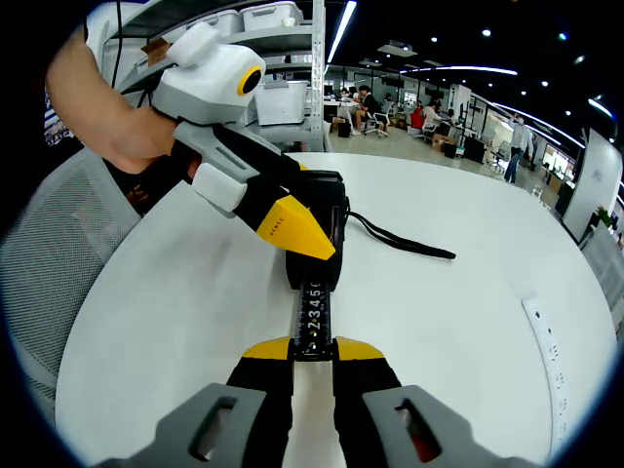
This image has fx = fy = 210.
| depth at point (397, 110) | 433.2 centimetres |
| distance point (263, 238) to point (238, 343) | 8.5 centimetres |
| camera range to point (383, 78) | 403.4 centimetres |
| point (263, 238) observed depth | 13.2 centimetres |
